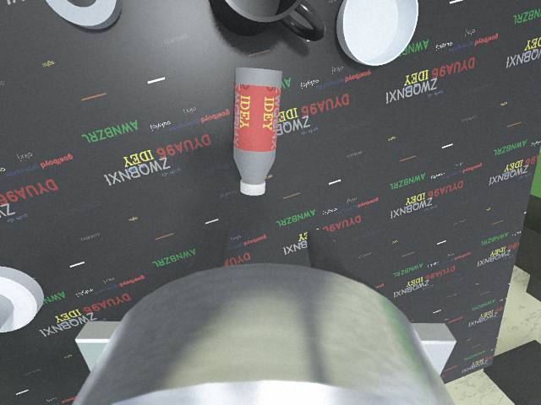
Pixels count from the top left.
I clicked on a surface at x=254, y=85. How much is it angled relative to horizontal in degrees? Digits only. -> 21
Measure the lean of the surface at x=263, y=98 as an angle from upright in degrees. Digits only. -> 86
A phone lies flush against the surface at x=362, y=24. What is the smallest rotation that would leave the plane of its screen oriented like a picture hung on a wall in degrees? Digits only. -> 90
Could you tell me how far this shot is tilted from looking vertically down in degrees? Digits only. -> 27
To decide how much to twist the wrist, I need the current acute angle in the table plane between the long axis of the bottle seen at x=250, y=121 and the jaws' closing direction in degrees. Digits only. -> 86
